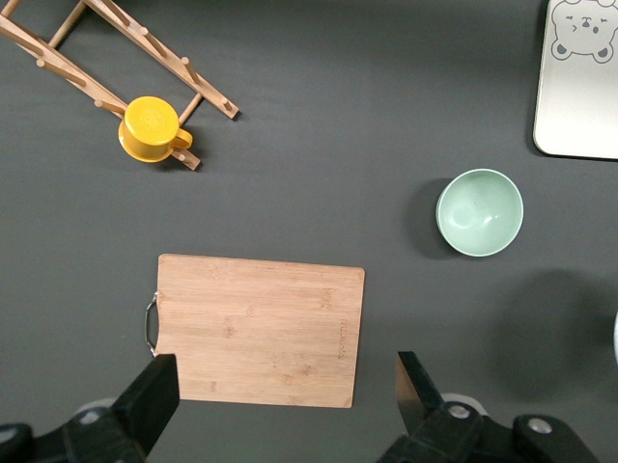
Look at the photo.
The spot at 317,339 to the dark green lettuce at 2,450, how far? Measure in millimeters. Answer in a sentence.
I don't see any dark green lettuce in this image.

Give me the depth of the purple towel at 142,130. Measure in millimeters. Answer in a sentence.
No purple towel in view, so I can't say.

